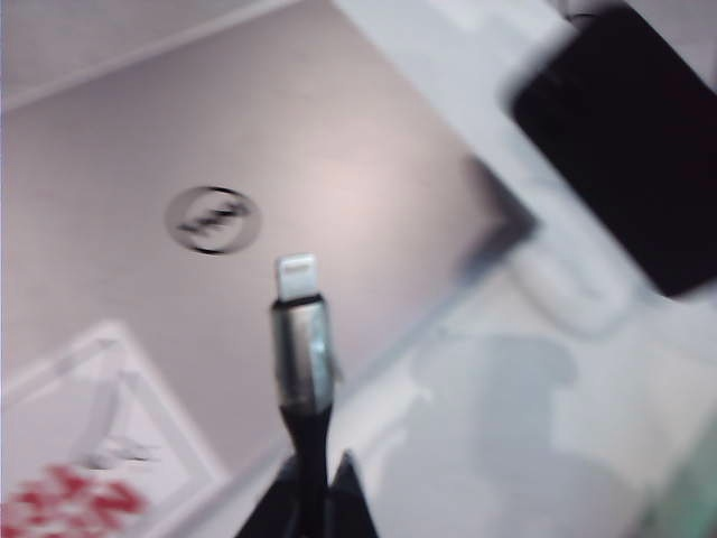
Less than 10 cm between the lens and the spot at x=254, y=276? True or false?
false
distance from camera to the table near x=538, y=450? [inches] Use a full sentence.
From where the picture was taken, the table near x=538, y=450 is about 10.8 in away.
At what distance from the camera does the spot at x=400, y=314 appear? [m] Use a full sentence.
Along the camera's viewing axis, the spot at x=400, y=314 is 0.270 m out.
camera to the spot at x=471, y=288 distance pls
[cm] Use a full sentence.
The depth of the spot at x=471, y=288 is 28.8 cm.
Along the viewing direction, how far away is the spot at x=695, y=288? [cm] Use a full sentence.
Along the camera's viewing axis, the spot at x=695, y=288 is 27.2 cm out.
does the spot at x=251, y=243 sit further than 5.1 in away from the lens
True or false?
true
